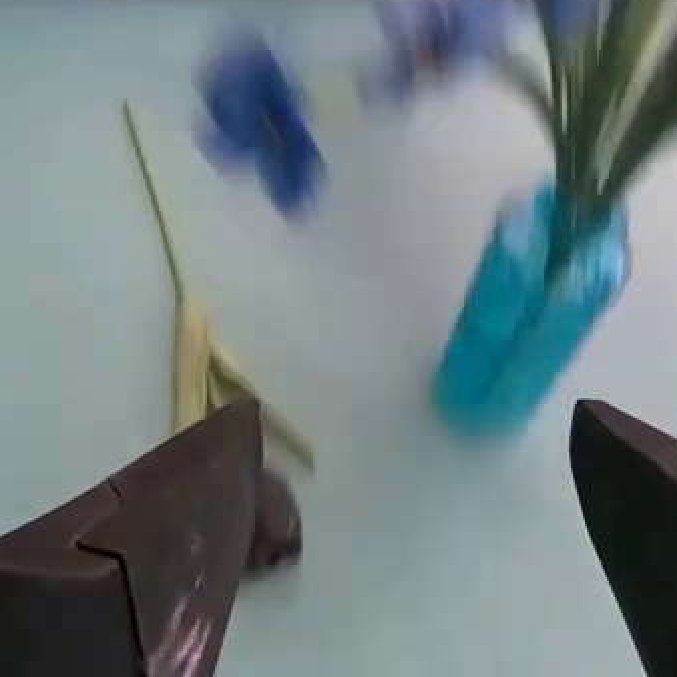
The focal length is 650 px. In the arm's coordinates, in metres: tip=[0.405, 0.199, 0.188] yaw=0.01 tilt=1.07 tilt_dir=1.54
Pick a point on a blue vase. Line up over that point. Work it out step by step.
Blue vase: pixel (527, 318)
Spot straight below the gripper: below the picture
Error right in the picture ≈ 0.062 m
Error up in the picture ≈ 0.110 m
Picture right, in the arm's axes = (cos(yaw), sin(yaw)) = (cos(0.01), sin(0.01)) = (1.000, 0.010)
Picture up, in the arm's axes = (-sin(yaw), cos(yaw)) = (-0.010, 1.000)
Move = error right · picture right + error up · picture up = 0.062 · (1.000, 0.010) + 0.110 · (-0.010, 1.000) = (0.061, 0.111) m
New position = tip + move = (0.405, 0.199) + (0.061, 0.111) = (0.466, 0.310) m
Length of the move = √(0.061² + 0.111²) = 0.127 m
Already lined up (within 0.02 m)? 0.127 ≥ 0.02, so no
